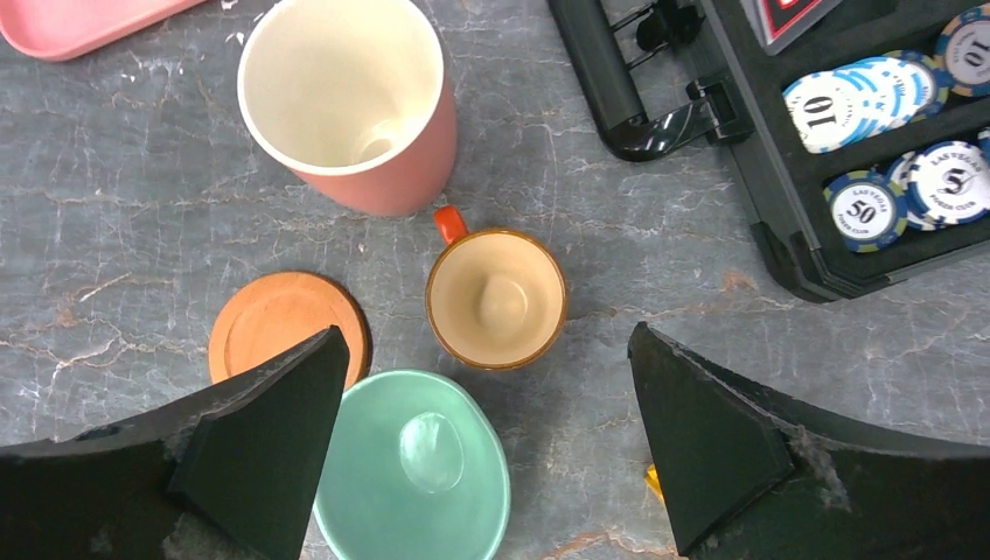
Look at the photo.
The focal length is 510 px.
Prompt: Which object is closer to the gripper's fingertips, the teal cup seen at <410, 504> or the brown cup seen at <496, 288>?
Response: The brown cup.

Prompt: Which horizontal direction does the pink cup seen at <344, 92> take toward the brown cup seen at <496, 288> in this image, right or left?
Response: Right.

Prompt: In this photo, which way must the teal cup seen at <410, 504> travel vertically to reach the pink cup seen at <344, 92>: up or down?
Response: Up.

